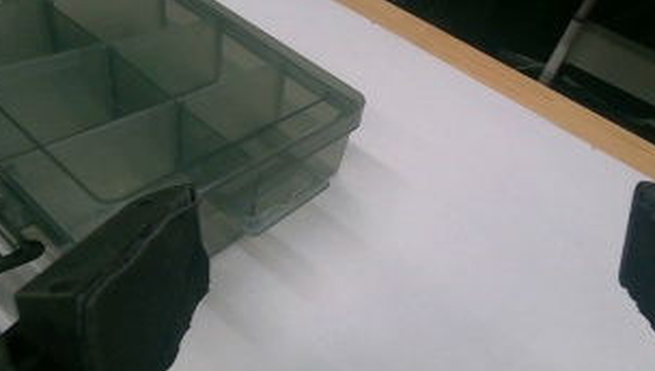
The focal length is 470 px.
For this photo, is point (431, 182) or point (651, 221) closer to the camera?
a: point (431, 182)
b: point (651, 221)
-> b
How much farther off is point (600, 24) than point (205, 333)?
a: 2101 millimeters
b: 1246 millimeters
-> b
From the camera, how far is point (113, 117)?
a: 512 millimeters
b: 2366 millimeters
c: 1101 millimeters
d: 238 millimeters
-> d
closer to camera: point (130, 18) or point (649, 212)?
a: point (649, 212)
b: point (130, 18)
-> a
